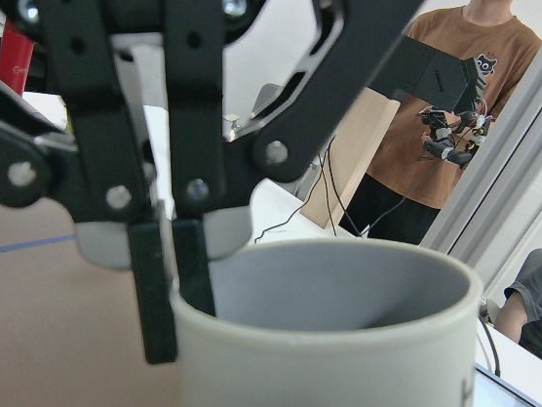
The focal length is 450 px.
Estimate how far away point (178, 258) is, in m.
0.113
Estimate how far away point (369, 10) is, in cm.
10.6
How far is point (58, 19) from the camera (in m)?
0.087
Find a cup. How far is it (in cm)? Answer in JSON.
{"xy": [337, 338], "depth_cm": 9.4}
